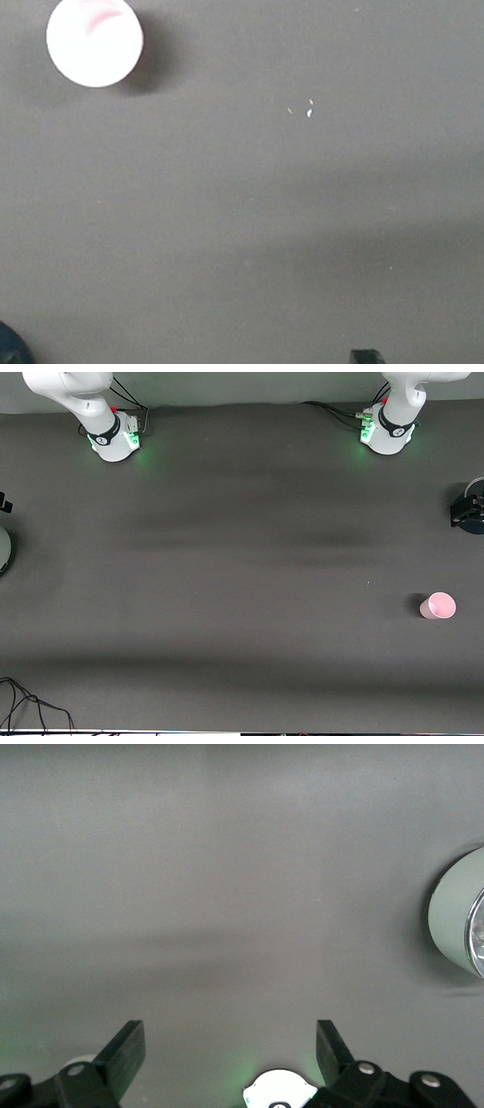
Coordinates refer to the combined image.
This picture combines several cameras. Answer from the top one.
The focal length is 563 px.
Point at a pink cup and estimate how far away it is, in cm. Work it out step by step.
Pixel: (94, 39)
Edge pixels: (47, 38), (142, 38)
Size in pixels = 142 - 47 = 95 px
True size: about 7.8 cm
Depth = focal length * true size / size in pixels = 563 * 7.8 / 95 = 46.2 cm
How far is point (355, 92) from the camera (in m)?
0.542
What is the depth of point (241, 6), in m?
0.523
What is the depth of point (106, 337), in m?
0.605
